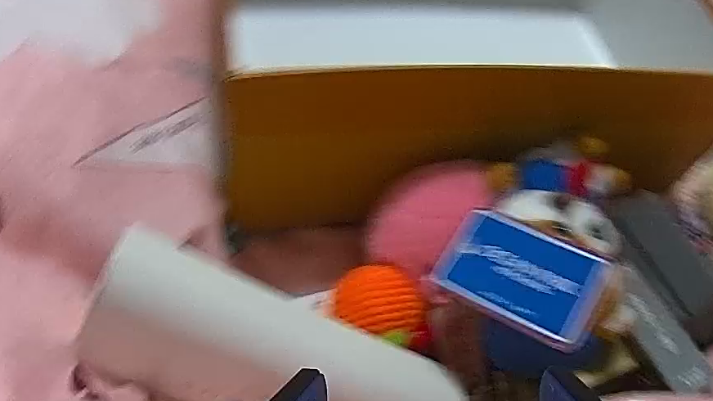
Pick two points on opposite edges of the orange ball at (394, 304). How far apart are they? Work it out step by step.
Physical span ≈ 4.5 cm
Edge pixels: (336, 282), (428, 317)
Span in the image = √((428 - 336)² + (317 - 282)²) = 98 px
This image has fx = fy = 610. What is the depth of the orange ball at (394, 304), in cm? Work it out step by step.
Distance = focal length · physical span / span in the image = 610 · 4.5 / 98 = 28.0 cm
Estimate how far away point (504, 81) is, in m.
0.26
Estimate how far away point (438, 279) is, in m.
0.24
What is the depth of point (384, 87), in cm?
24.1
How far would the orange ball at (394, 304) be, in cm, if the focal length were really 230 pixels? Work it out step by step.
Distance = focal length · physical span / span in the image = 230 · 4.5 / 98 = 10.6 cm
